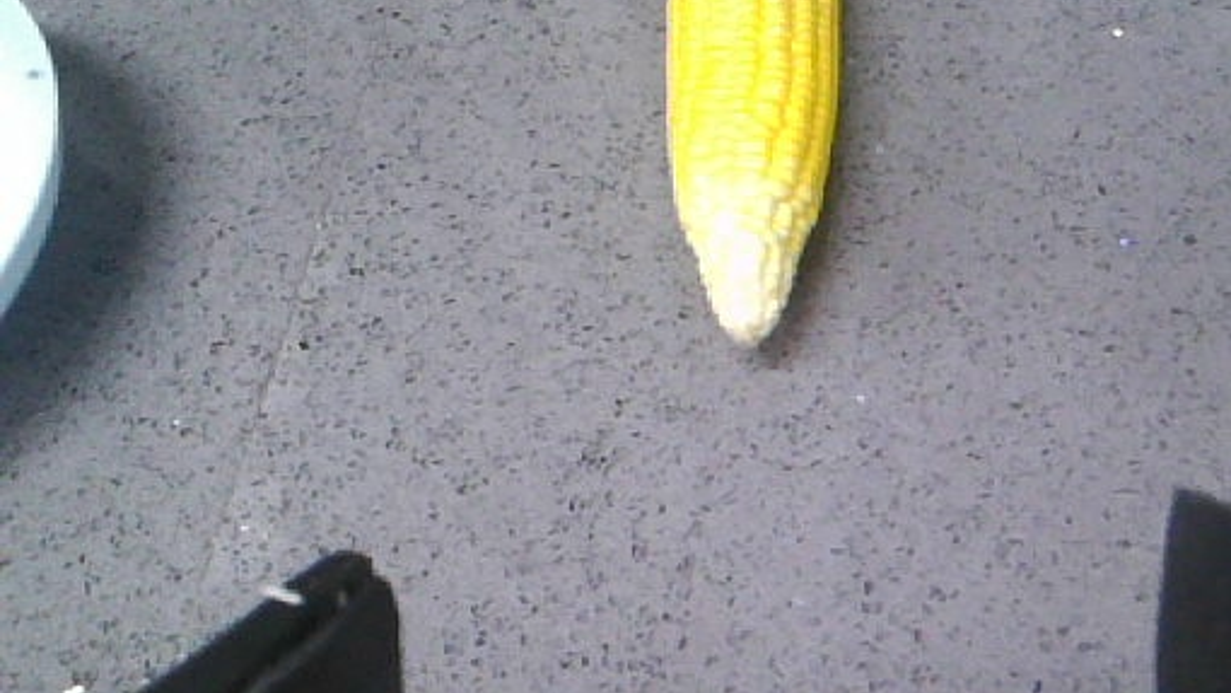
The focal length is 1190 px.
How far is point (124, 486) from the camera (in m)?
0.283
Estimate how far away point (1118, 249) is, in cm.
32.1
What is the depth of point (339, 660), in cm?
10.1
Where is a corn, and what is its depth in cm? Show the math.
Location: (754, 15)
Edge pixels: (669, 67), (838, 67)
Size in pixels = 838 - 669 = 169 px
Real size ≈ 4.5 cm
Distance = focal length · real size / size in pixels = 1190 · 4.5 / 169 = 31.7 cm
